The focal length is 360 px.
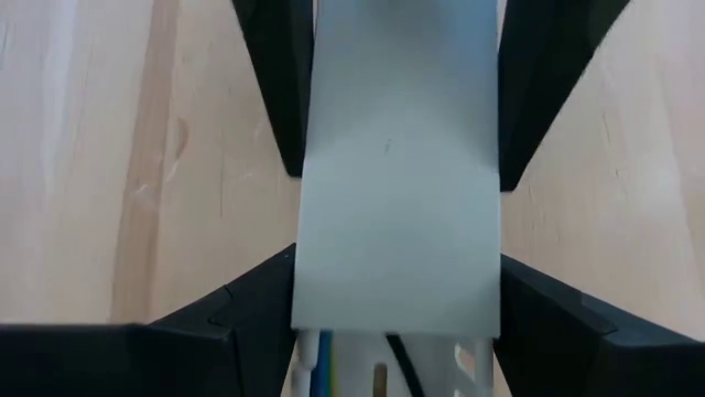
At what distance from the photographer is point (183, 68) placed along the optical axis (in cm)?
14.8

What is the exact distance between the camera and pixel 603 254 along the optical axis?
141 mm

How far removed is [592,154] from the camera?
149 mm

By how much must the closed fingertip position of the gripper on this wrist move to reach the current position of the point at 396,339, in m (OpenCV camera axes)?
(0.005, 0.032, 0.022)

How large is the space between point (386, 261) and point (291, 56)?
0.049 meters

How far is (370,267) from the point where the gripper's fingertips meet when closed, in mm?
29

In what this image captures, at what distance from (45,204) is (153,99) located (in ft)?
0.188

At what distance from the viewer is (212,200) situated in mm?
139

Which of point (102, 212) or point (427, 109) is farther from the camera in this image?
point (102, 212)

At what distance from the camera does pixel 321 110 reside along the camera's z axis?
88mm

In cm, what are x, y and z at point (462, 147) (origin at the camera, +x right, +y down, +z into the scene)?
(2.6, -1.3, 8.8)

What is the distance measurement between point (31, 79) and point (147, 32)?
4.9 cm

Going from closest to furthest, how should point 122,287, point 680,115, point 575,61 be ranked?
point 575,61, point 122,287, point 680,115

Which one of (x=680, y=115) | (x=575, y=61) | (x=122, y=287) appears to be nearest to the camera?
(x=575, y=61)

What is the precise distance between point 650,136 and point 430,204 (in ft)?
0.430

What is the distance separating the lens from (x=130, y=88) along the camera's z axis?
14.6 centimetres

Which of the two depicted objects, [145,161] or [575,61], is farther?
[145,161]

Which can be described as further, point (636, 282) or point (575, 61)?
point (636, 282)

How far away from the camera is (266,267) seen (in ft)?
0.281

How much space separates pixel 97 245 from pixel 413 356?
126 mm

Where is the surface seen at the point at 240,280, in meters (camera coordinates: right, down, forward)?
(-0.025, 0.017, 0.078)

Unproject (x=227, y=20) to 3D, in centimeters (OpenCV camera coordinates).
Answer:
(-5.5, -7.8, 15.2)

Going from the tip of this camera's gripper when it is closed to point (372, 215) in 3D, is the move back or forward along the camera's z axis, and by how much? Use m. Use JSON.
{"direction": "back", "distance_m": 0.026}

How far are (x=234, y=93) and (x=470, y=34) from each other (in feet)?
0.318

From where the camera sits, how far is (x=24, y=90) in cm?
14.3

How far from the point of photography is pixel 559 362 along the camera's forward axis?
0.068 meters

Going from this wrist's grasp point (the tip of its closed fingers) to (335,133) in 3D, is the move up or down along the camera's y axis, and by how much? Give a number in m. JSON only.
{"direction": "up", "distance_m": 0.036}
